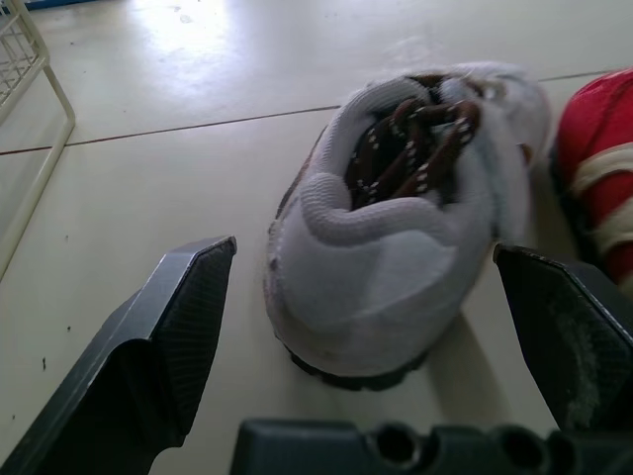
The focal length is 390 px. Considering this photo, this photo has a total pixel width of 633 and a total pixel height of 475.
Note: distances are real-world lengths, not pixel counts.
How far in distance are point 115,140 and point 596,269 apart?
0.746ft

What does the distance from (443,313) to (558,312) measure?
28 millimetres

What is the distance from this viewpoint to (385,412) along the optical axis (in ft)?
0.352

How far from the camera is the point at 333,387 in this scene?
0.112 meters

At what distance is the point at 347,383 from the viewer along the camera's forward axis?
4.44 inches

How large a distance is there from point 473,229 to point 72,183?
19.1 cm

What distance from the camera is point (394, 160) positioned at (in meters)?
0.105

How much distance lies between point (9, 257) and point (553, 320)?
0.644ft

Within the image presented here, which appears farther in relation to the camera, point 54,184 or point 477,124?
point 54,184

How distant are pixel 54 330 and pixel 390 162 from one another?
0.427 ft

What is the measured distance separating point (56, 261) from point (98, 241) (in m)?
0.018

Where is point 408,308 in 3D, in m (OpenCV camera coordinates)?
(0.022, 0.017, 0.091)

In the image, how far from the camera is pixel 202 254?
0.272 feet

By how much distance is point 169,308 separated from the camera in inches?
2.59

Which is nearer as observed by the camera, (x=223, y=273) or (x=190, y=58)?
(x=223, y=273)

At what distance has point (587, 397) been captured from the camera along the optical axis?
6.6 centimetres

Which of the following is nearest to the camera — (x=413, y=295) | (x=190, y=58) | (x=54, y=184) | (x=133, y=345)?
(x=133, y=345)

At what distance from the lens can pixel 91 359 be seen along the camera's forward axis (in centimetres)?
5.8

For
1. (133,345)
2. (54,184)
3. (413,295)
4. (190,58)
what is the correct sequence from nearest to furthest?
1. (133,345)
2. (413,295)
3. (54,184)
4. (190,58)

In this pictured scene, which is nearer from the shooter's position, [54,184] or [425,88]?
[425,88]

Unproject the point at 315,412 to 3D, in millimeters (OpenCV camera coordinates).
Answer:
(-1, 50, 107)

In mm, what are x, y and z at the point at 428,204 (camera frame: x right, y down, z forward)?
(26, -7, 89)

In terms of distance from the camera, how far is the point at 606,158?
0.131m
